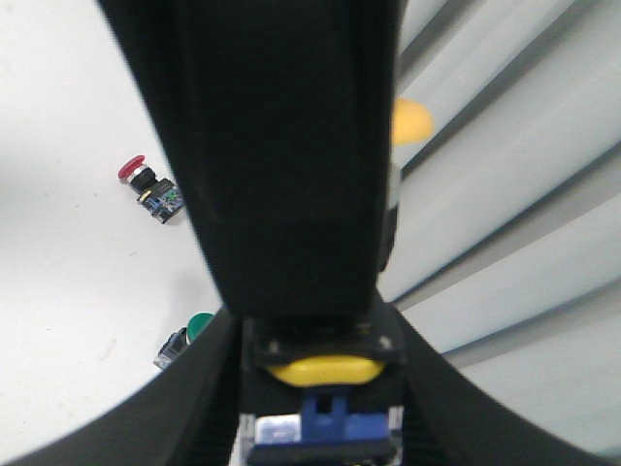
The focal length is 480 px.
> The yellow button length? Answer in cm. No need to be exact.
about 2 centimeters
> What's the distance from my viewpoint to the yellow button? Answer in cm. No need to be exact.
about 9 centimeters
